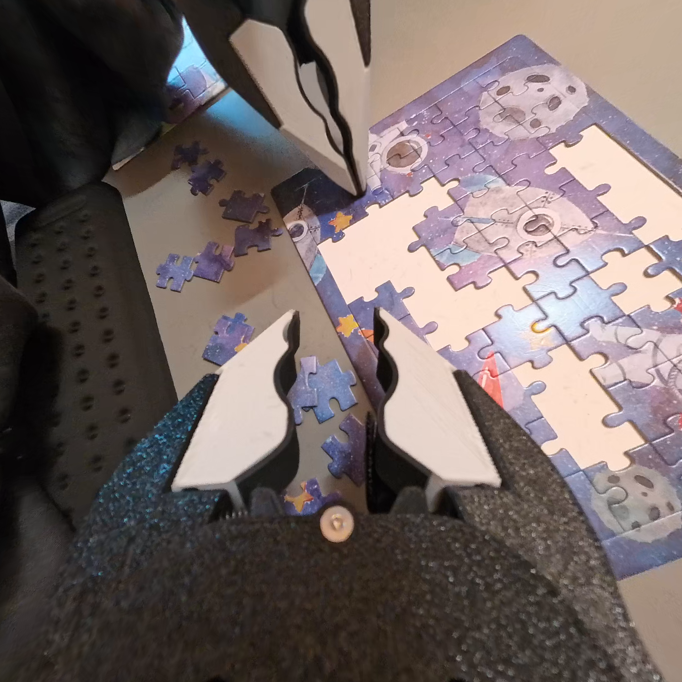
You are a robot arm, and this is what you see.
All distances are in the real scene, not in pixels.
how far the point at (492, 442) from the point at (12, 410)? I get 303 mm.
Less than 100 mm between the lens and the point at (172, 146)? No
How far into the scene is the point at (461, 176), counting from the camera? 192 mm from the camera.
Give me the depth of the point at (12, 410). The depth is 204 mm.
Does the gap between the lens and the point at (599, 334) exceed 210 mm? No
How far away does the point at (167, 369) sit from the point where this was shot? It's about 213 mm away.
